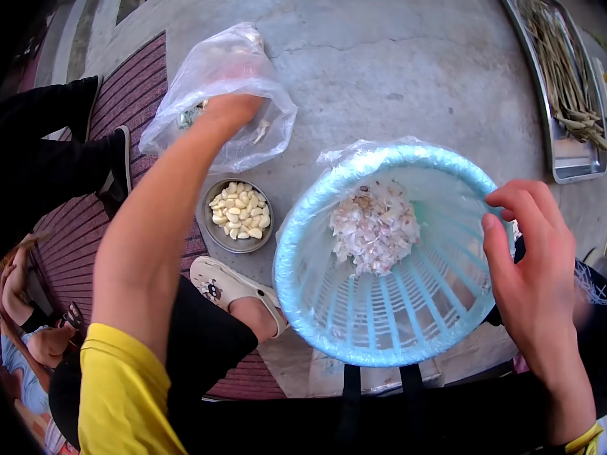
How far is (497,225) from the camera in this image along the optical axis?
0.411ft

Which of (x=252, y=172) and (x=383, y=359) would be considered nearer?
(x=383, y=359)

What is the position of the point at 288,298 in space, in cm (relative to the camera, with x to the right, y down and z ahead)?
(-1.5, 6.8, 21.8)

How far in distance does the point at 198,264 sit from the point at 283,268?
34.4 cm

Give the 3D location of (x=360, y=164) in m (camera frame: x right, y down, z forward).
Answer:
(0.042, -0.047, 0.166)

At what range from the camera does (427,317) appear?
266 mm

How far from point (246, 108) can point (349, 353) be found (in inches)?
13.24

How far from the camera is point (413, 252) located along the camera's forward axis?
0.366m

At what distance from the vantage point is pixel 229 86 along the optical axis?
0.221m

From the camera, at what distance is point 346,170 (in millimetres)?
165

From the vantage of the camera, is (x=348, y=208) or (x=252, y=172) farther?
(x=252, y=172)

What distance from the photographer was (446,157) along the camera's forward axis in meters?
0.153

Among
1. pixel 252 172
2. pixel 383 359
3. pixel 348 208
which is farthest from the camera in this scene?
pixel 252 172

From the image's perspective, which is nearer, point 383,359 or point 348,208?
point 383,359

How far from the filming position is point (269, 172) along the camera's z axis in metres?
0.422

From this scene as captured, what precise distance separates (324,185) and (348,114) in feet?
0.845

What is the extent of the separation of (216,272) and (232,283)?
0.041m

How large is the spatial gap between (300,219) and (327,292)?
0.147m

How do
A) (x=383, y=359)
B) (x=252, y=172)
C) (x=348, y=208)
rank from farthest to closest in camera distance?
(x=252, y=172) → (x=348, y=208) → (x=383, y=359)

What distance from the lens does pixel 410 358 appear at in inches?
9.12

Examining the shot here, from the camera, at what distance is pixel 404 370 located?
0.293m

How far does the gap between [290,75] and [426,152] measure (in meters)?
0.314

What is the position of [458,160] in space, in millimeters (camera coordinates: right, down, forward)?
(123, -55, 153)
